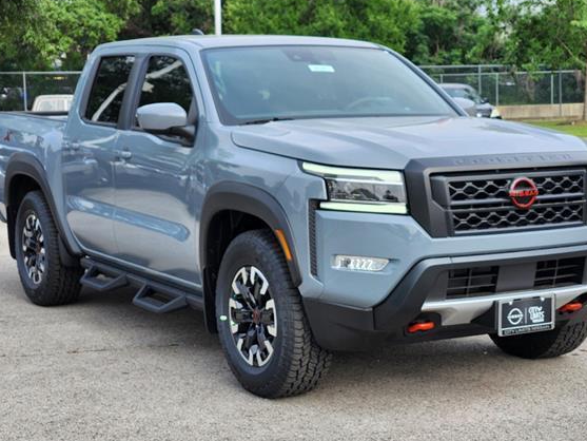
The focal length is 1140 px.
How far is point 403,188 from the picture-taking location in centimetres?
525

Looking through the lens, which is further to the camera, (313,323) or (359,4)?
(359,4)

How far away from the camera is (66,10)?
48.3 m

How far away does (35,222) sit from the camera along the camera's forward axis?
867cm

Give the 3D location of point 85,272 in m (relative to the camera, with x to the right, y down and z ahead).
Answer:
(-1.49, 0.37, 8.15)

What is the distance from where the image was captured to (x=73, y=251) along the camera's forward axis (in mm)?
8138

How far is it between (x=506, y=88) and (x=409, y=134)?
1607 inches

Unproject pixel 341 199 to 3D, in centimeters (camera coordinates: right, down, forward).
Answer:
(23, -10, 529)

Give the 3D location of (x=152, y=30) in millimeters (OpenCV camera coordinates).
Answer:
(-7222, -9729, 58156)

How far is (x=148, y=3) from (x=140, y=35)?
204 centimetres

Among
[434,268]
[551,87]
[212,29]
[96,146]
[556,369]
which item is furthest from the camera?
[212,29]

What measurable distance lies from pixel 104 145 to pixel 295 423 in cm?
274

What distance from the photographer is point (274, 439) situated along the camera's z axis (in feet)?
17.0

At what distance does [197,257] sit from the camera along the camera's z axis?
6.34m

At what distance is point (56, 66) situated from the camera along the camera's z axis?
55.8m

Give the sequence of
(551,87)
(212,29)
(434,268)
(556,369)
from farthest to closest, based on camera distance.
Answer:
(212,29)
(551,87)
(556,369)
(434,268)

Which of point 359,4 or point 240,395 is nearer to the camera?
point 240,395

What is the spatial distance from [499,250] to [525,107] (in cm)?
4115

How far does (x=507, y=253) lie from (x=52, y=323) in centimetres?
381

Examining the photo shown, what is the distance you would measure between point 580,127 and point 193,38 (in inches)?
1262

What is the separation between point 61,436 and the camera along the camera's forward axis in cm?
528

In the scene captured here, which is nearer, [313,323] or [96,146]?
[313,323]

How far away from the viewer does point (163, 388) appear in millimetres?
6123
